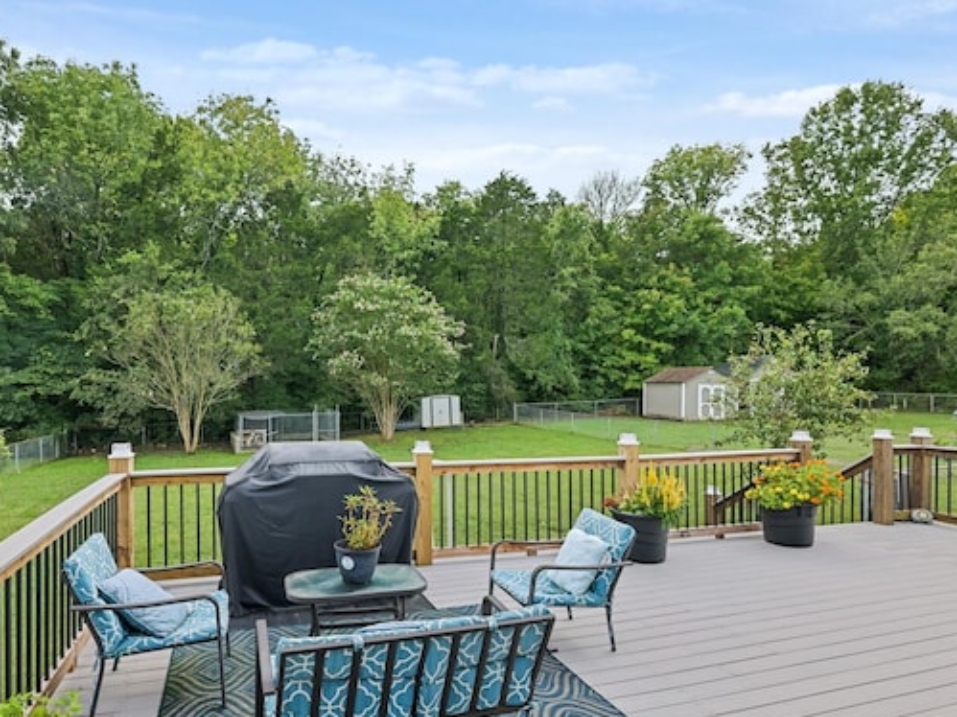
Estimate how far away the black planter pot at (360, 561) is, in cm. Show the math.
Opposite edges: (335, 553), (380, 553)
True size ≈ 24.2 cm
Size in the image = 380 − 335 = 45 px
Focal length ≈ 640 px
Depth = focal length × true size ÷ size in the image = 640 × 24.2 ÷ 45 = 344.2 cm
